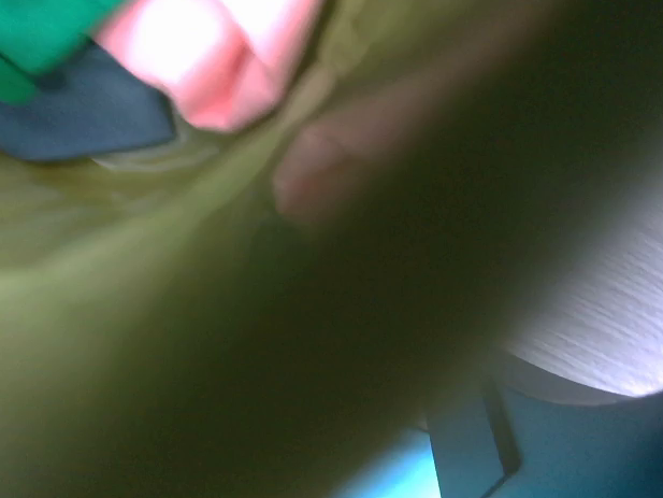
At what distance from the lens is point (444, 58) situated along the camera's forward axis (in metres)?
0.166

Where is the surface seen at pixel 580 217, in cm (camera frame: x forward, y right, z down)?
(18.6, 11.2, -1.4)

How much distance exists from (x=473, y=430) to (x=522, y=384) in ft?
0.075

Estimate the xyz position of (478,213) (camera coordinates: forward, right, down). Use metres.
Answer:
(0.181, 0.063, -0.015)

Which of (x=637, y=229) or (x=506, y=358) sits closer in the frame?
(x=506, y=358)

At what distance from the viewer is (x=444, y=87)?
6.66 inches

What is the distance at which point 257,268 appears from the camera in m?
0.183

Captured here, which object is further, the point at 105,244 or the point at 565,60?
the point at 105,244

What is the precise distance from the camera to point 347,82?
0.169 meters

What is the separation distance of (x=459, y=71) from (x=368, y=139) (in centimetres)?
4.5

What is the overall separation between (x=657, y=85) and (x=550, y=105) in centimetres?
4.6

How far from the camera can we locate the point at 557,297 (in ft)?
0.640

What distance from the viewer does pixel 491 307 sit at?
18.9 centimetres

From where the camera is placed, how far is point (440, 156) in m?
0.175

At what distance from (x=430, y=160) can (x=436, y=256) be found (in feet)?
0.133

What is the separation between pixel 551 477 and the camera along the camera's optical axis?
0.062m

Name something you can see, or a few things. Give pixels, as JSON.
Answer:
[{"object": "tub wall", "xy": [153, 316]}]

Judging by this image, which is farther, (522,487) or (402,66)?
(402,66)
